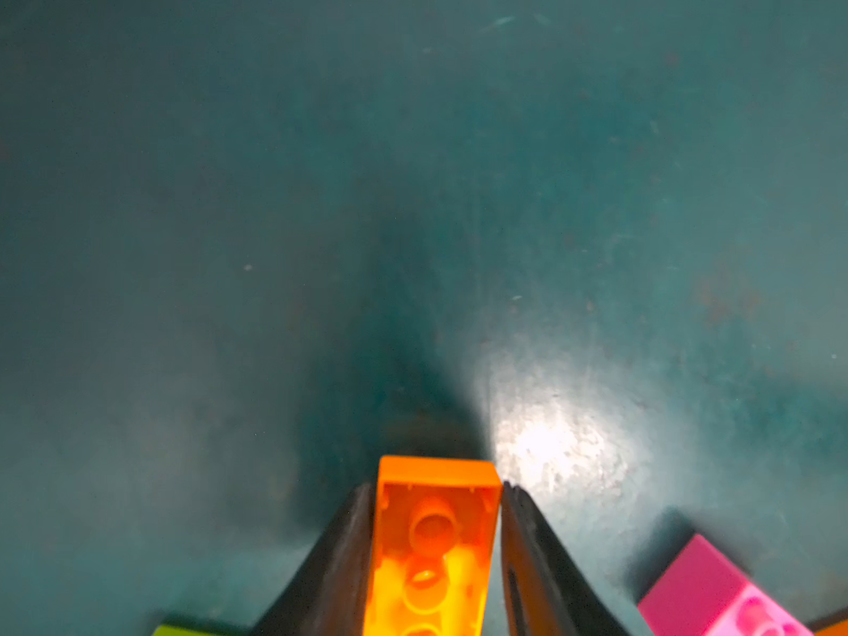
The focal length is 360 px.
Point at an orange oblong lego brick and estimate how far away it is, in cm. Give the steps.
Location: (437, 497)
Endpoints: (372, 543), (490, 555)
Size in pixels = √((490 - 372)² + (555 - 543)²) = 119 px
Physical size ≈ 2.9 cm
Distance from the camera = focal length × physical size / size in pixels = 360 × 2.9 / 119 = 8.8 cm
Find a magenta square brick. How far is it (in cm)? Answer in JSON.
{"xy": [702, 599], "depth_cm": 10.2}
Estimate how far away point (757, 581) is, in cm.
11.9
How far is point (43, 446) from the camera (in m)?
0.09
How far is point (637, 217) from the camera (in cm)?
9.7
